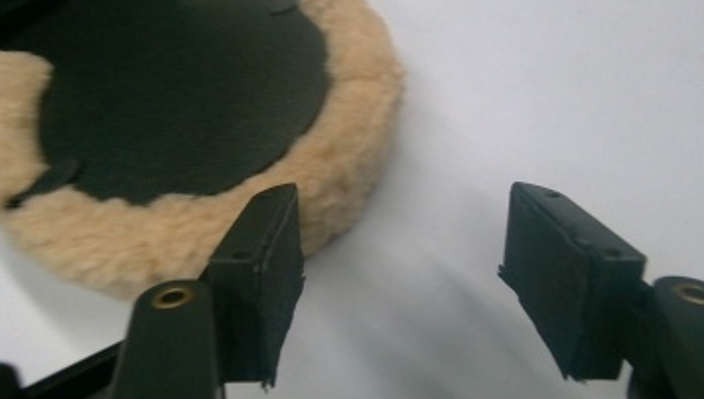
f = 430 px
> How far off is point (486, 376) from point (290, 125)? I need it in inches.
approximately 3.4 inches
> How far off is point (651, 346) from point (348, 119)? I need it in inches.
approximately 3.4 inches
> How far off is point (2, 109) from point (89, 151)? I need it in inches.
approximately 1.2 inches
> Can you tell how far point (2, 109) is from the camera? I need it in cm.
approximately 12.8 centimeters
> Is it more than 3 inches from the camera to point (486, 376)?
yes
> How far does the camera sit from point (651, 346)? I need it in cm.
approximately 5.9 centimeters
